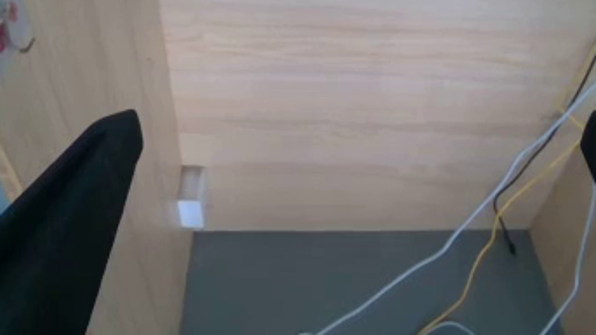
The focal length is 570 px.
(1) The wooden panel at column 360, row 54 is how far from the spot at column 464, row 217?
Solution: Roughly 46.1 cm.
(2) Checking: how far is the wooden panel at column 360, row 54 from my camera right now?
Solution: Its depth is about 83.2 cm.
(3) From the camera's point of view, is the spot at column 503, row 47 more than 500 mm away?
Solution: yep
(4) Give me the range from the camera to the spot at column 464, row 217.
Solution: I'd estimate 112.9 cm.
